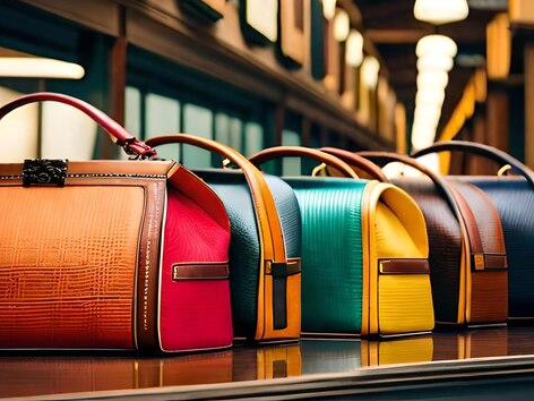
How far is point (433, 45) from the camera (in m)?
6.184
